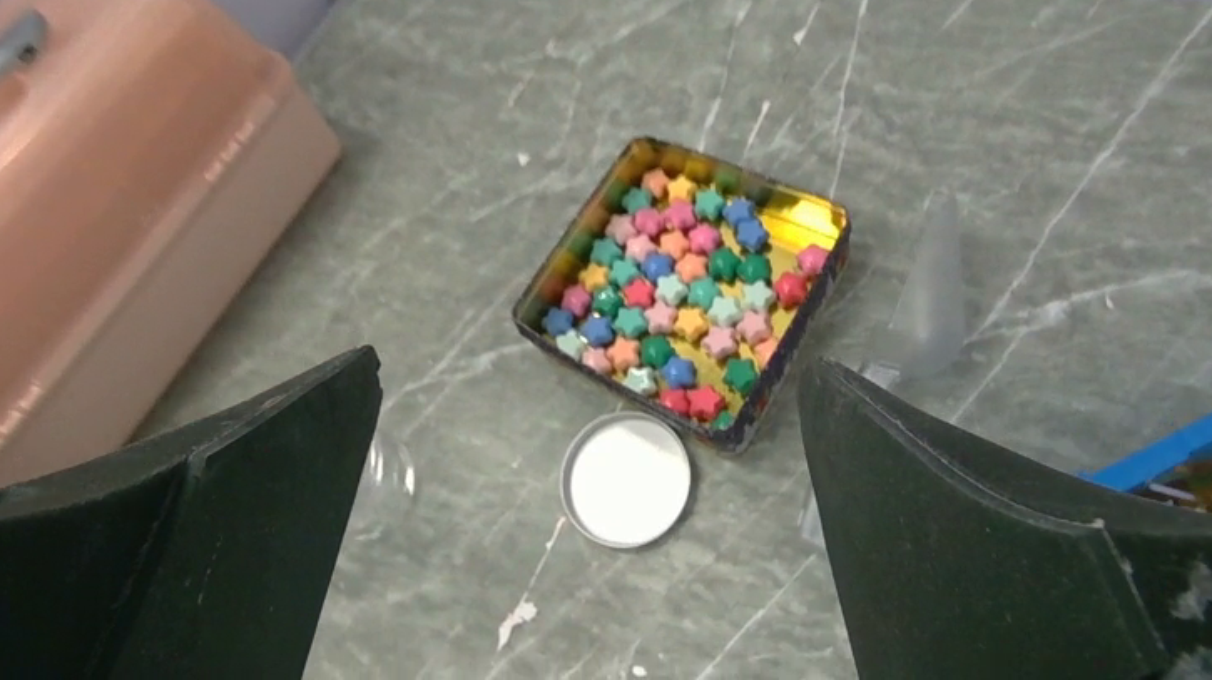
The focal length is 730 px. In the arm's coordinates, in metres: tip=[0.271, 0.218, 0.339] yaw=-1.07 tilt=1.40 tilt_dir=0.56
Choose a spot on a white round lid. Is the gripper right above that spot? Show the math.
White round lid: pixel (626, 475)
Spot straight below the gripper: (769, 574)
Offset right in the image ≈ -0.086 m
Offset up in the image ≈ 0.062 m
Image right, in the arm's axes = (cos(yaw), sin(yaw)) = (cos(-1.07), sin(-1.07)) = (0.480, -0.877)
Image up, in the arm's axes = (-sin(yaw), cos(yaw)) = (0.877, 0.480)
Move = offset right × image right + offset up × image up = -0.086 × (0.480, -0.877) + 0.062 × (0.877, 0.480) = (0.013, 0.105) m
Goal = tip + move = (0.271, 0.218) + (0.013, 0.105) = (0.284, 0.323) m
Distance to move = √(0.013² + 0.105²) = 0.106 m
Lined up (within 0.02 m)? 0.106 ≥ 0.02, so no
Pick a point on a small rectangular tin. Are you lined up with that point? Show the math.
Small rectangular tin: pixel (803, 219)
Spot straight below the gripper: (769, 574)
Offset right in the image ≈ 0.047 m
Offset up in the image ≈ 0.223 m
Image right, in the arm's axes = (cos(yaw), sin(yaw)) = (cos(-1.07), sin(-1.07)) = (0.480, -0.877)
Image up, in the arm's axes = (-sin(yaw), cos(yaw)) = (0.877, 0.480)
Move = offset right × image right + offset up × image up = 0.047 × (0.480, -0.877) + 0.223 × (0.877, 0.480) = (0.218, 0.066) m
Goal = tip + move = (0.271, 0.218) + (0.218, 0.066) = (0.489, 0.284) m
Distance to move = √(0.218² + 0.066²) = 0.228 m
Lined up (within 0.02 m)? 0.228 ≥ 0.02, so no
